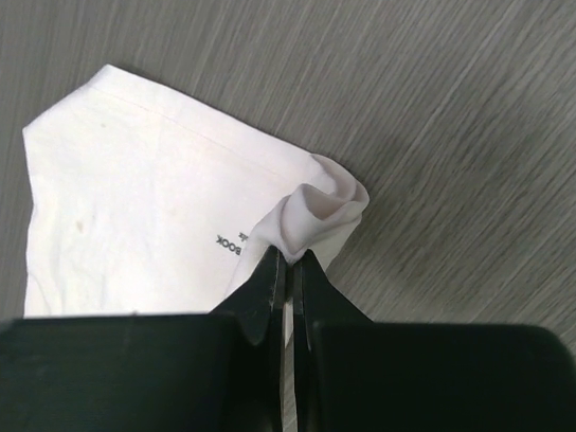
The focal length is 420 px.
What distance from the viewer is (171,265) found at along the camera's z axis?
0.298m

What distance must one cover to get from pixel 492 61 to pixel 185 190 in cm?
19.3

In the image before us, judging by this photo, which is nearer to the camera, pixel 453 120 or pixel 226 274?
pixel 453 120

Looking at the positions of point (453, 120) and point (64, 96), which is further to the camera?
point (64, 96)

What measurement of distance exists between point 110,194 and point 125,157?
36mm

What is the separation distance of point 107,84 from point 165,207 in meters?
0.099

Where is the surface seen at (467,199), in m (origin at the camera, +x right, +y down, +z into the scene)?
(0.081, -0.007, 0.184)

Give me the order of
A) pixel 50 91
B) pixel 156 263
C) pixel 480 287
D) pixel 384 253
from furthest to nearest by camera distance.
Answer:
1. pixel 50 91
2. pixel 156 263
3. pixel 384 253
4. pixel 480 287

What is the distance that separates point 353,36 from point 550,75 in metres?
0.087

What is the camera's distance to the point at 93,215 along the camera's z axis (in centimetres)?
33.8

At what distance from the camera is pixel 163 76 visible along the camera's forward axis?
267 mm

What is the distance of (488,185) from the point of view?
6.99 inches

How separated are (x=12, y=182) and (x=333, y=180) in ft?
1.135

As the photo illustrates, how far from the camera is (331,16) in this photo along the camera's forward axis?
0.200m

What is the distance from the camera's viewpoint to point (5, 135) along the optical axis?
388 millimetres

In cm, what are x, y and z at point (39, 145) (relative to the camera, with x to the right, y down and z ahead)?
(-21.4, -6.1, 35.9)

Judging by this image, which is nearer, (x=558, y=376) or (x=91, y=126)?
(x=558, y=376)

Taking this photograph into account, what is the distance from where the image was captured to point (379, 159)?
0.201 m

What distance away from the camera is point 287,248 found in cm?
13.6

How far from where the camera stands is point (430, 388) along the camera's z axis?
0.031m

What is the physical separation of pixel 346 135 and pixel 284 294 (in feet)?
0.421

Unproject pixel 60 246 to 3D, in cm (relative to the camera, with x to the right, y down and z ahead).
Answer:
(-20.3, 2.7, 37.4)

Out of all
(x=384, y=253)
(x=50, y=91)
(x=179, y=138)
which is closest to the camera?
(x=384, y=253)
